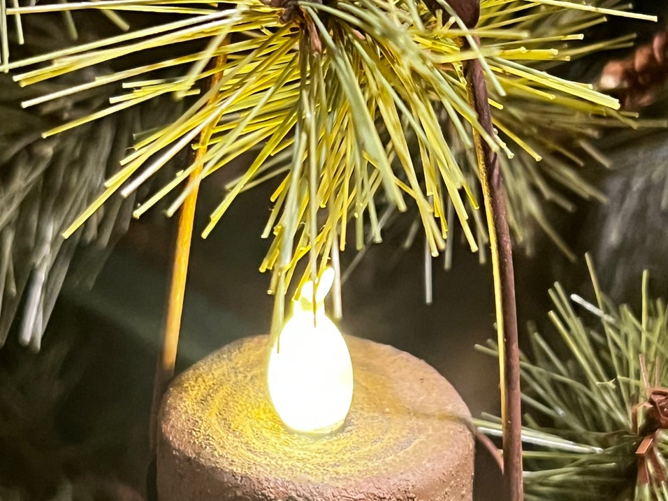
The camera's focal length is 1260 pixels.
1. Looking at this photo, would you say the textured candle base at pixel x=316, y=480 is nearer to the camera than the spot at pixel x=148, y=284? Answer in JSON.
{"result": true}
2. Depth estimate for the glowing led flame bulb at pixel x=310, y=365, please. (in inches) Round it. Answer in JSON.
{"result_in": 6}
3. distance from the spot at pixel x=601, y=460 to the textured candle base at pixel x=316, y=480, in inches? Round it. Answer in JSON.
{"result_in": 2}
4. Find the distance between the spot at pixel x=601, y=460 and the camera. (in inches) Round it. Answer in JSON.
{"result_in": 7}
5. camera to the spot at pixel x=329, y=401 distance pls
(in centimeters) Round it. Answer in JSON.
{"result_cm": 15}
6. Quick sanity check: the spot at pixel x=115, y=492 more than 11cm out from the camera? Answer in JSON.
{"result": true}
